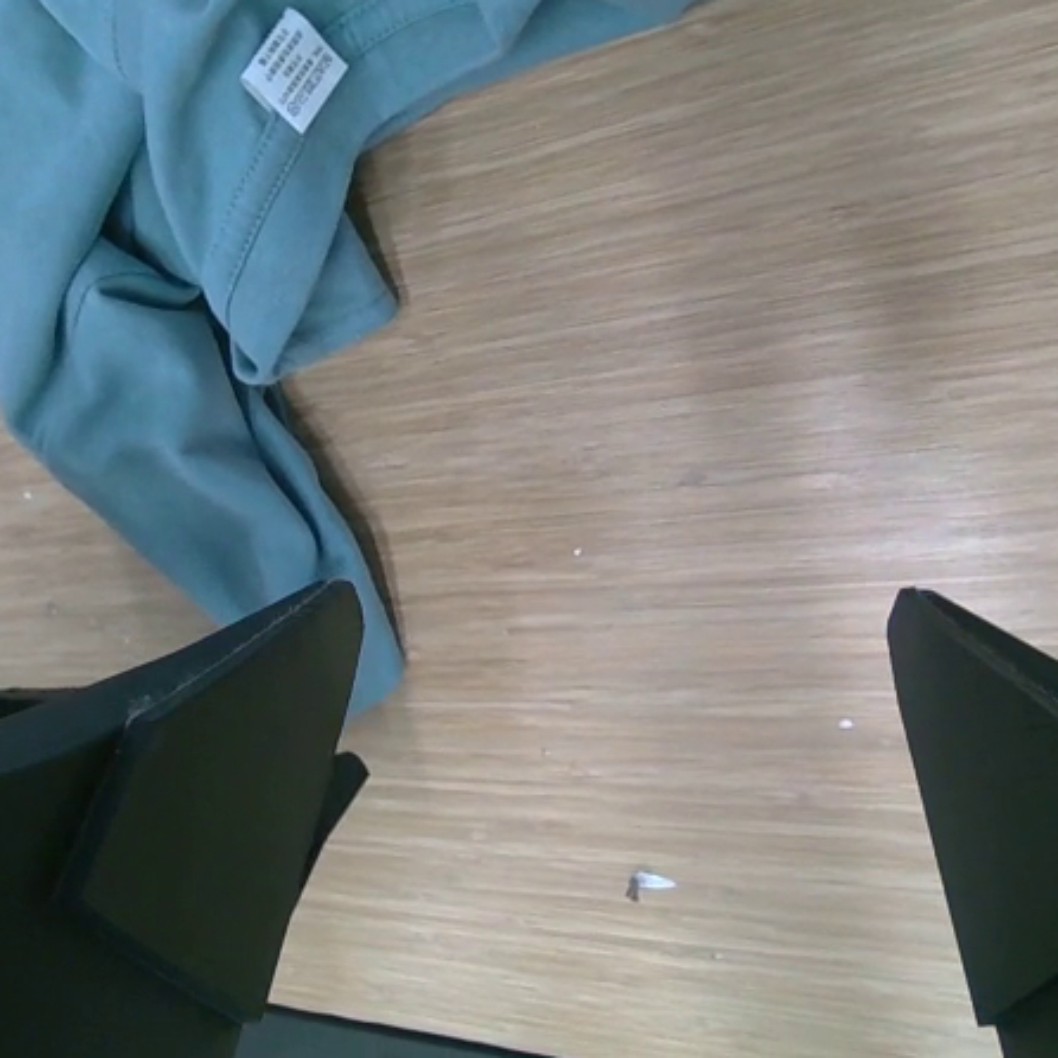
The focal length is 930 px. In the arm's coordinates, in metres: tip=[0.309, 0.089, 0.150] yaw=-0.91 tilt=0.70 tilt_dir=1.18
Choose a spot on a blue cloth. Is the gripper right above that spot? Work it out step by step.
Blue cloth: at (148, 252)
Spot straight below the gripper: (805, 433)
Error right in the image ≈ -0.203 m
Error up in the image ≈ 0.050 m
Image right, in the arm's axes = (cos(yaw), sin(yaw)) = (cos(-0.91), sin(-0.91)) = (0.614, -0.790)
Image up, in the arm's axes = (-sin(yaw), cos(yaw)) = (0.790, 0.614)
Move = error right × image right + error up × image up = -0.203 × (0.614, -0.790) + 0.050 × (0.790, 0.614) = (-0.085, 0.191) m
New position = tip + move = (0.309, 0.089) + (-0.085, 0.191) = (0.224, 0.280) m
Length of the move = √((-0.085)² + 0.191²) = 0.209 m
Lined up (within 0.02 m)? 0.209 ≥ 0.02, so no
